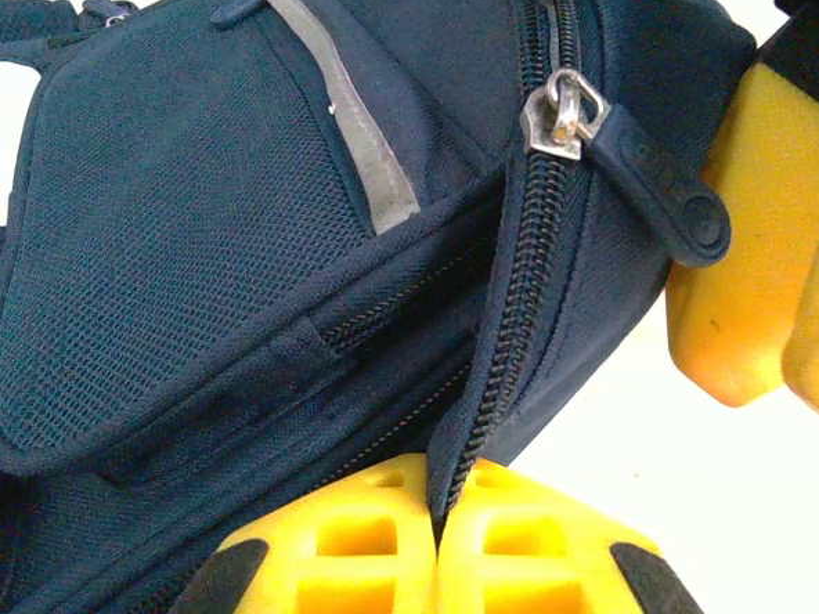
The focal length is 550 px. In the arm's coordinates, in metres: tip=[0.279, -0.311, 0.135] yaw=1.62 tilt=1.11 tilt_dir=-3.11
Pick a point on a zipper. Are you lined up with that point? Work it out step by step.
Zipper: pixel (519, 298)
Going straight down, the gripper lands at: (438, 485)
Offset right in the image ~ 0.011 m
Offset up in the image ~ 0.020 m
Image right, in the arm's axes = (cos(yaw), sin(yaw)) = (cos(1.62), sin(1.62)) = (-0.049, 0.999)
Image up, in the arm's axes = (-sin(yaw), cos(yaw)) = (-0.999, -0.049)
Move = offset right * image right + offset up * image up = 0.011 * (-0.049, 0.999) + 0.020 * (-0.999, -0.049) = (-0.021, 0.010) m
Goal = tip + move = (0.279, -0.311) + (-0.021, 0.010) = (0.258, -0.301) m
Length of the move = sqrt((-0.021)**2 + 0.010**2) = 0.023 m
Lined up (within 0.02 m)? 0.023 >= 0.02, so no
